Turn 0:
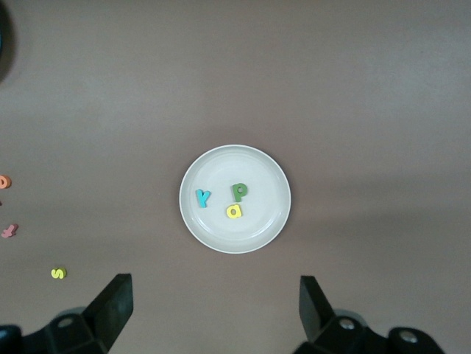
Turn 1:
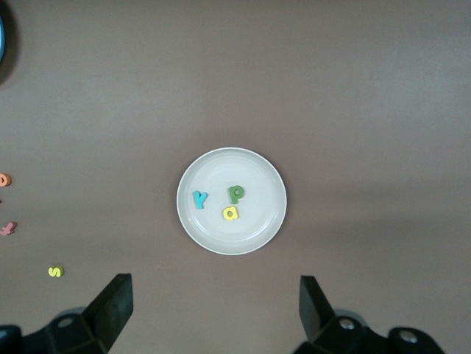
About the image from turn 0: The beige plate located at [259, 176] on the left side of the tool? No.
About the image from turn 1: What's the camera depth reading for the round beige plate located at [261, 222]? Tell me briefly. I'd say 53.2 cm.
